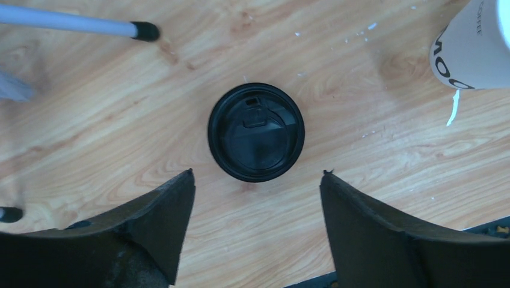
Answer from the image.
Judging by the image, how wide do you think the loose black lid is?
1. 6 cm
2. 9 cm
2
